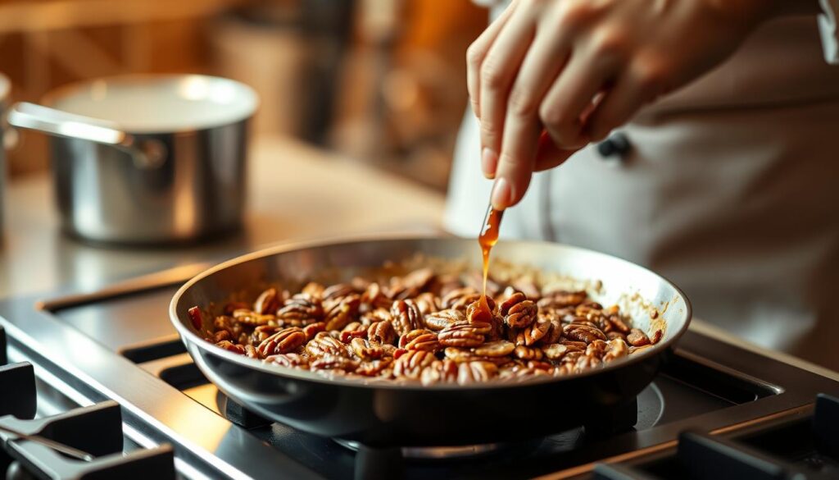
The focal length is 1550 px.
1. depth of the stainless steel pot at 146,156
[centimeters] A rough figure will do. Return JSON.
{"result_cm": 116}
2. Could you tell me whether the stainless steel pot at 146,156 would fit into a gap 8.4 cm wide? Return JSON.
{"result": false}
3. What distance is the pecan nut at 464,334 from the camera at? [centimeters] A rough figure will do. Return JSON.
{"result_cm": 84}
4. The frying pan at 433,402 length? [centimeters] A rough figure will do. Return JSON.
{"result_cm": 24}
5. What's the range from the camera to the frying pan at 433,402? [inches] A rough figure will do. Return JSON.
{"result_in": 29}
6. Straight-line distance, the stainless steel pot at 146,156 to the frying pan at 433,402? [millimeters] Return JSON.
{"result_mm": 494}
